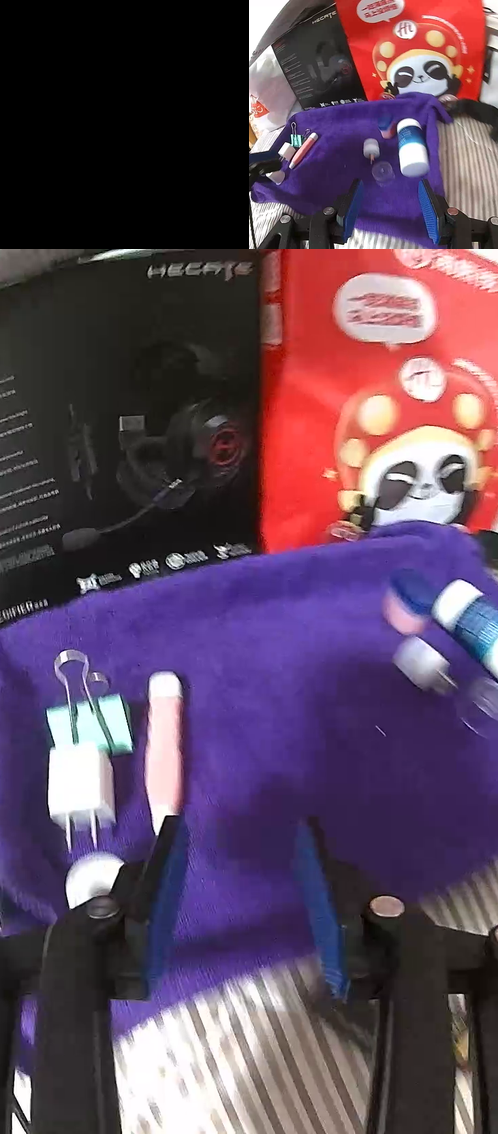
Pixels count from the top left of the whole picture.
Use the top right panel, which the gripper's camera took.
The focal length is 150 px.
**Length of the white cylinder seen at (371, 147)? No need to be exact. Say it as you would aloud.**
Three centimetres.

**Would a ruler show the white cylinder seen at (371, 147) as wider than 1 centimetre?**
Yes.

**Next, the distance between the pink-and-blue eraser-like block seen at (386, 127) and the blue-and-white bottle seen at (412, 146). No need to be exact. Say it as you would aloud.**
Six centimetres.

